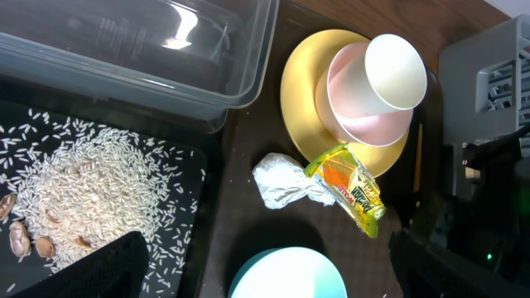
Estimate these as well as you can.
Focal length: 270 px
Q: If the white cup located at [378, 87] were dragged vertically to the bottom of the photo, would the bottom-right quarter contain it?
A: yes
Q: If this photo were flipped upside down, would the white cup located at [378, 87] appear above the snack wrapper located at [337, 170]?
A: no
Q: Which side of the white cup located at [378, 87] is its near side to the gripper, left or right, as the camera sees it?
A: left
